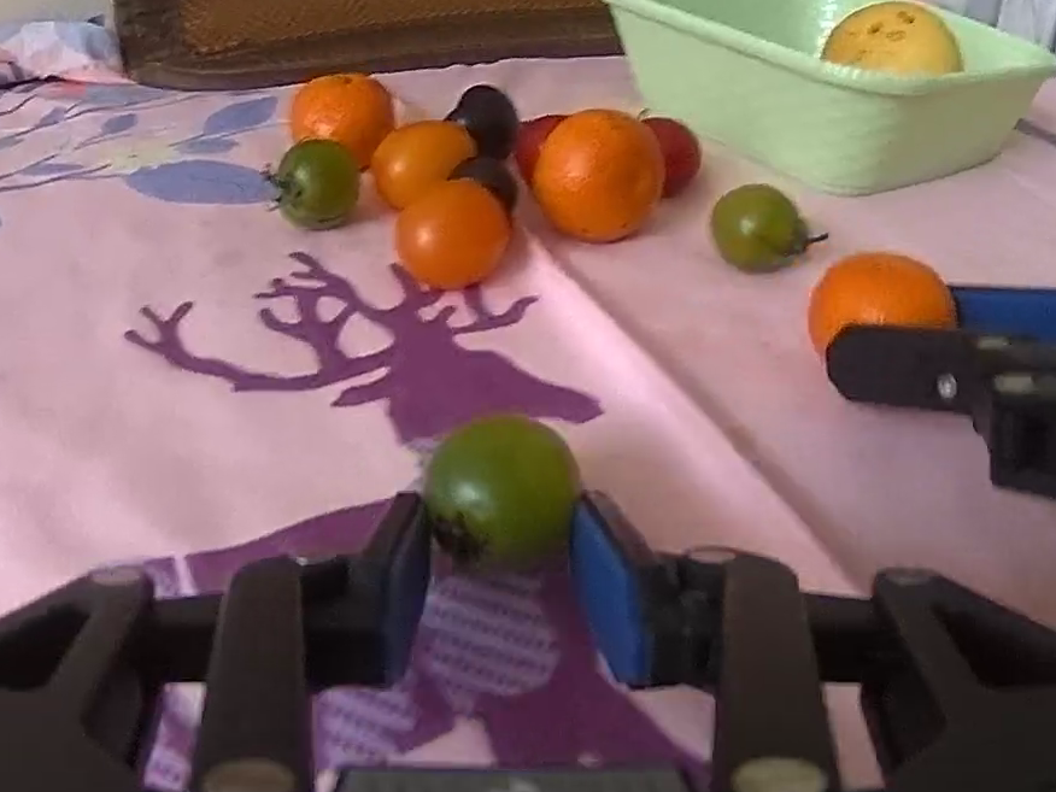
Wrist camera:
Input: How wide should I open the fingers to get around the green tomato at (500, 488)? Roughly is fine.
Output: My estimate is 0.03 m.
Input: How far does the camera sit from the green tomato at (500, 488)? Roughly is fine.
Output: 0.15 m from the camera.
